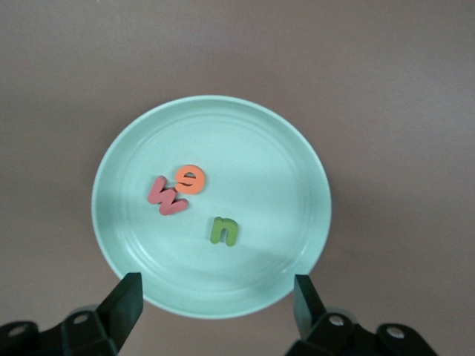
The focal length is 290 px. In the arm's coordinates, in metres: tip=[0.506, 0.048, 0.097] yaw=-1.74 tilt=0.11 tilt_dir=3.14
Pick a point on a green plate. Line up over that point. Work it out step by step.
Green plate: at (266, 185)
Going straight down, the gripper lands at: (224, 221)
Offset right in the image: about 0.037 m
Offset up in the image: about 0.033 m
Image right, in the arm's axes = (cos(yaw), sin(yaw)) = (cos(-1.74), sin(-1.74)) = (-0.168, -0.986)
Image up, in the arm's axes = (-sin(yaw), cos(yaw)) = (0.986, -0.168)
Move = offset right * image right + offset up * image up = 0.037 * (-0.168, -0.986) + 0.033 * (0.986, -0.168) = (0.026, -0.042) m
New position = tip + move = (0.506, 0.048) + (0.026, -0.042) = (0.532, 0.006) m
Distance to move = sqrt(0.026^2 + (-0.042)^2) = 0.049 m
Lined up to begin with (within 0.02 m)? 0.049 >= 0.02, so no
